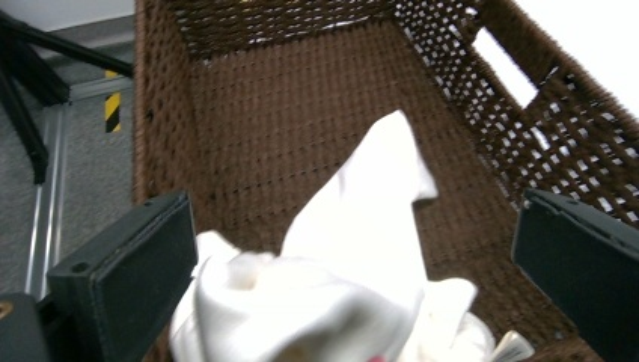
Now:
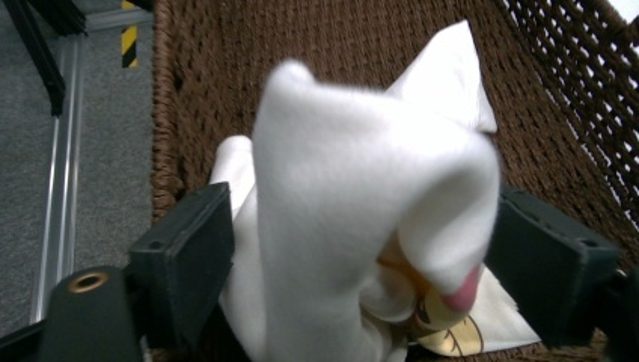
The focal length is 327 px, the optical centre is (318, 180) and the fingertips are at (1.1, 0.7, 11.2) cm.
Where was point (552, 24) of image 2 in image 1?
[475, 102]
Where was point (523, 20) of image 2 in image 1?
[454, 96]
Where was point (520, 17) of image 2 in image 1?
[452, 93]
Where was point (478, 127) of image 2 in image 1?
[419, 196]
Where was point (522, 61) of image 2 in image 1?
[456, 130]
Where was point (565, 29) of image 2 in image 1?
[485, 107]
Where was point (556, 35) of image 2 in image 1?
[479, 111]
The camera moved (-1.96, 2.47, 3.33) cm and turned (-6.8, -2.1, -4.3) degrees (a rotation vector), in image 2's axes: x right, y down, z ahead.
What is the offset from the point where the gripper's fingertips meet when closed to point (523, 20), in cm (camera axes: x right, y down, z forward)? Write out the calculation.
Same point in image 1: (454, 96)
Lens distortion: small
Without the rotation = (454, 96) rotated by (6.8, 2.1, 4.3) degrees = (481, 63)
Disparity in y = 63 - 20 = 43 px
Pixels from centre = 63 - 180 = -117 px
Depth = (focal length * move down - pixels from centre * move ahead) / disparity = (327 * 2.47 - (-117) * 3.33) / 43 = (807.69 - (-389.61)) / 43 = 1197.3 / 43 = 27.8 cm
Right of the camera ≈ 17.6 cm
Down from the camera ≈ -13.8 cm
From the fingertips = (right, down, depth) - fingertips = (17.6, -13.8, 27.8) - (1.1, 0.7, 11.2) = (16.5, -14.5, 16.6) cm
Would the fingertips close on that exact spot? no
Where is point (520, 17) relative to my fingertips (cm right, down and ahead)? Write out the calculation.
Same point in image 1: (452, 93)
Lens distortion: small
Without the rotation = (452, 93) rotated by (6.8, 2.1, 4.3) degrees = (480, 60)
Disparity in y = 60 - 17 = 43 px
Pixels from centre = 60 - 180 = -120 px
Depth = (focal length * move down - pixels from centre * move ahead) / disparity = (327 * 2.47 - (-120) * 3.33) / 43 = (807.69 - (-399.6)) / 43 = 1207.29 / 43 = 28.1 cm
Right of the camera ≈ 17.6 cm
Down from the camera ≈ -14.2 cm
From the fingertips = (right, down, depth) - fingertips = (17.6, -14.2, 28.1) - (1.1, 0.7, 11.2) = (16.5, -14.9, 16.9) cm
Would the fingertips close on that exact spot? no
